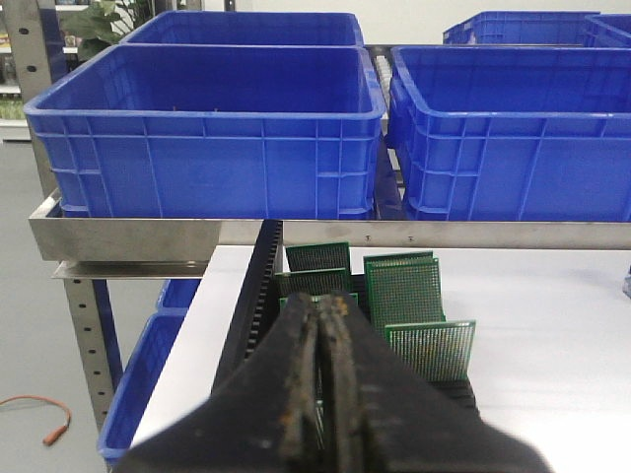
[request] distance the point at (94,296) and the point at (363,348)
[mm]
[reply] They're about 833 mm apart.
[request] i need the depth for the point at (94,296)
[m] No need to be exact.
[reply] Close to 0.82 m.
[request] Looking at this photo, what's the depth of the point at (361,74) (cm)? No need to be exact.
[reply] Approximately 75 cm.
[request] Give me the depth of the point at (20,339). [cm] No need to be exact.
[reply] The point at (20,339) sits about 162 cm away.
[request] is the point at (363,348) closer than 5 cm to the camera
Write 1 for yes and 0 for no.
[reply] 0
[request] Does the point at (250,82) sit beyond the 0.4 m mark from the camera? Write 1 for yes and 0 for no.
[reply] 1
